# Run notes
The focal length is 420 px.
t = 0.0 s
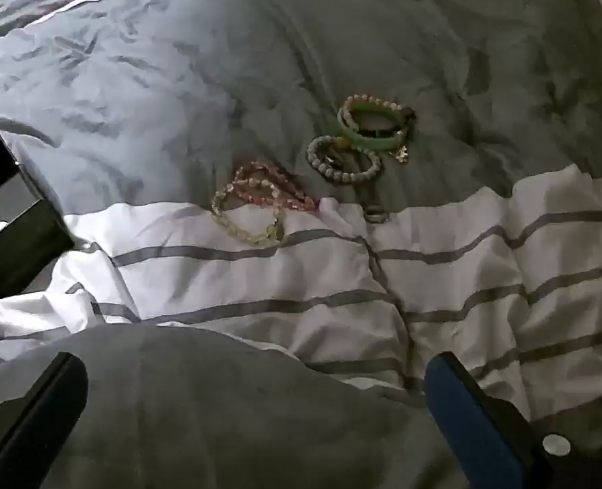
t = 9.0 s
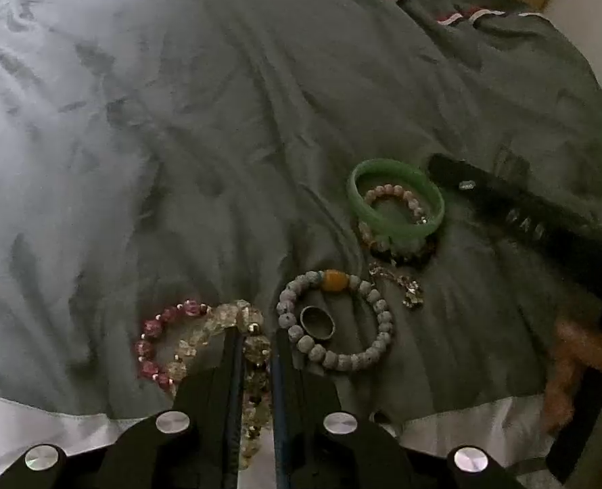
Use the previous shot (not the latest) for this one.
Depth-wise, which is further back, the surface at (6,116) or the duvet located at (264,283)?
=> the surface at (6,116)
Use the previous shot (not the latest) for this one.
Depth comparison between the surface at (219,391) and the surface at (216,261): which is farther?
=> the surface at (216,261)
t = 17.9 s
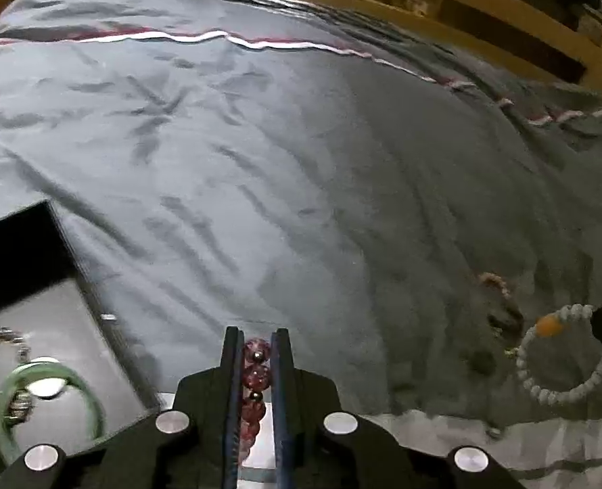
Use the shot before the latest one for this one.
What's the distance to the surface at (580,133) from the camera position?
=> 36.1 cm
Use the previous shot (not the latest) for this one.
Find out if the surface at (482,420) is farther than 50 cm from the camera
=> no
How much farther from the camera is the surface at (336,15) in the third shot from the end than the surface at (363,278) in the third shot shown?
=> 15.6 cm
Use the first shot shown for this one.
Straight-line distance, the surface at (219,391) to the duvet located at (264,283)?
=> 14.7 cm
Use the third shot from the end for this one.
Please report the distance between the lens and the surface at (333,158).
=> 38.5 cm
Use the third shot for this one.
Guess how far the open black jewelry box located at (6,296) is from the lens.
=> 26.7 cm
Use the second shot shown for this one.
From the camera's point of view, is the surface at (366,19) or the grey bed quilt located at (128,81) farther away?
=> the surface at (366,19)
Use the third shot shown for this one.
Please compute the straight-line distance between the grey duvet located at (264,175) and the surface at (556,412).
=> 37.5 cm
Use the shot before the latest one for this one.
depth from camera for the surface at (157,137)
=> 24.3 cm
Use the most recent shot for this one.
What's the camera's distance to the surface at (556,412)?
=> 32.9 cm
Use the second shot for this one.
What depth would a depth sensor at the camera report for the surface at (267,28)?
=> 36.3 cm
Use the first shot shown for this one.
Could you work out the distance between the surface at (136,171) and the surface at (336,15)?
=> 35.5 cm
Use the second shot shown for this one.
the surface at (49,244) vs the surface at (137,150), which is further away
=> the surface at (137,150)
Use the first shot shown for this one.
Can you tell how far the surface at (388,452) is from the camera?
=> 15.5 cm
